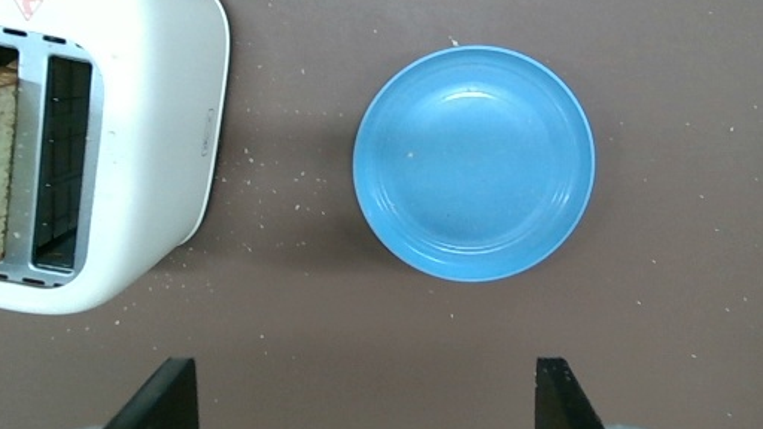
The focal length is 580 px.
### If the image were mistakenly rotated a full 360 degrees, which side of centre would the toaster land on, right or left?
Left.

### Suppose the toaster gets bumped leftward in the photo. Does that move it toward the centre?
No.

